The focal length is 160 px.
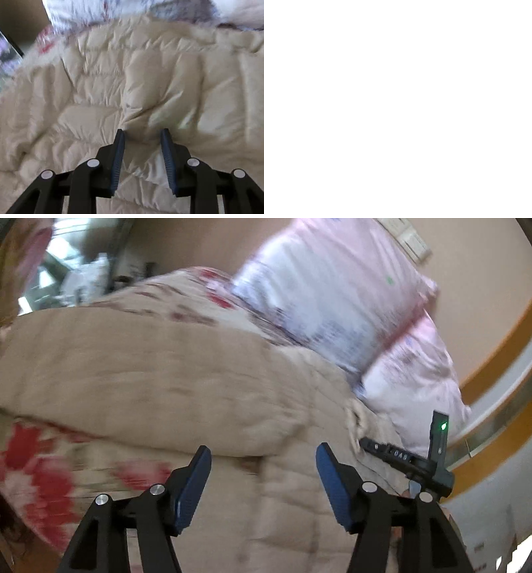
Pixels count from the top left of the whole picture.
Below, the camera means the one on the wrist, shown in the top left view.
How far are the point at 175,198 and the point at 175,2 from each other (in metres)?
0.252

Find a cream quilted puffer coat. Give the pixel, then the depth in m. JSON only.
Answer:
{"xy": [169, 87], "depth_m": 0.122}

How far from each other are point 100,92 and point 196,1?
0.661 ft

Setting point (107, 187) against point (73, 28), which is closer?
point (107, 187)

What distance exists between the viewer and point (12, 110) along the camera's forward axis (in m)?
0.219

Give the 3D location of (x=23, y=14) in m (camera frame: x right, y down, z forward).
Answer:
(-0.534, -0.427, 0.512)

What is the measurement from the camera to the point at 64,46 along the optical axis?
1.028 ft

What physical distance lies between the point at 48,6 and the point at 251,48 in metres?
0.427

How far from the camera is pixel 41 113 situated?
0.190 metres

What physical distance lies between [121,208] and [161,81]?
0.111 metres

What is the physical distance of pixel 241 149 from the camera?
0.322 feet

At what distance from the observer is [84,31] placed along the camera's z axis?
30.8cm

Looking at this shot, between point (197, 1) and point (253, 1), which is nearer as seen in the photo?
point (253, 1)

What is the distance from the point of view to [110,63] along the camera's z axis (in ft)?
0.622

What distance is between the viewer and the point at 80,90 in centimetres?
19.3

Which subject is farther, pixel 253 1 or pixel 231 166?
pixel 253 1

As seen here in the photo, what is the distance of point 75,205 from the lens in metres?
0.051

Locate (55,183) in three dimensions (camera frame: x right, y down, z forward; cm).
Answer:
(-3.8, 3.9, 6.4)
